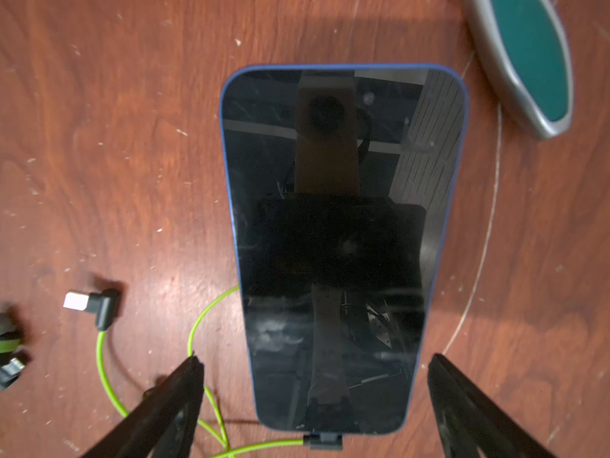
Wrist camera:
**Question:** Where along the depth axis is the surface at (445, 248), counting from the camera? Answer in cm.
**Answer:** 10.3 cm

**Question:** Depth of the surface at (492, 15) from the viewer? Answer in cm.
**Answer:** 7.6 cm

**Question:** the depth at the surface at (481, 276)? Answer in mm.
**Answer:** 104 mm

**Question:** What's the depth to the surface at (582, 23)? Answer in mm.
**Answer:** 80 mm

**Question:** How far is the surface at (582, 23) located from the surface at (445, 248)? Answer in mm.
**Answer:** 83 mm

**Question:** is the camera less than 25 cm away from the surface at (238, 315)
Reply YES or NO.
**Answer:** YES

